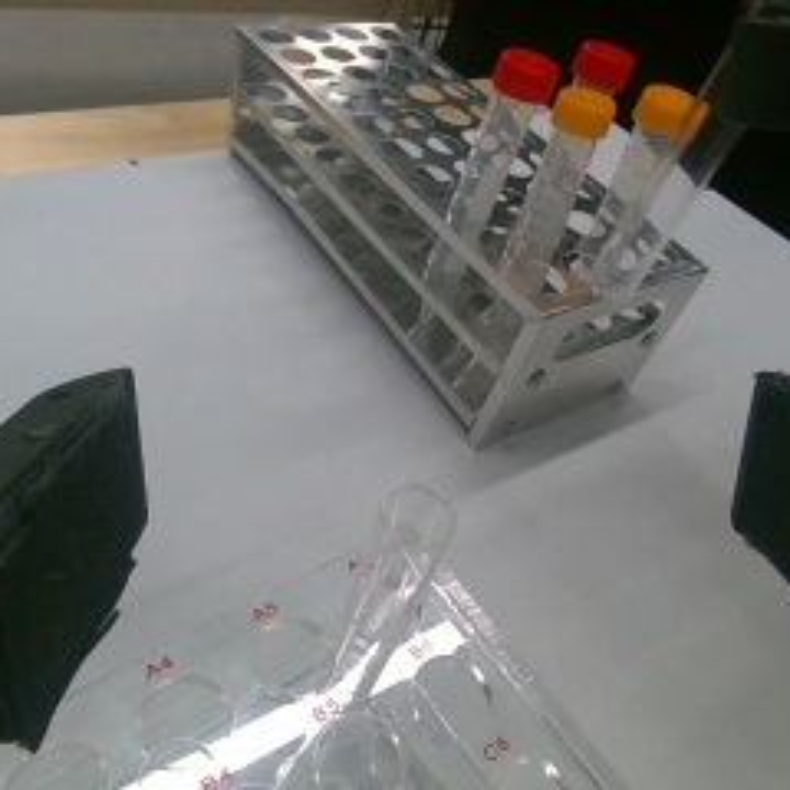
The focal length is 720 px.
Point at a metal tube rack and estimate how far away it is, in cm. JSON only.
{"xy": [357, 116], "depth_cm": 32.5}
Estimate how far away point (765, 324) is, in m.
0.417
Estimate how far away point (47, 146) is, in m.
0.422
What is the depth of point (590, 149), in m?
0.256
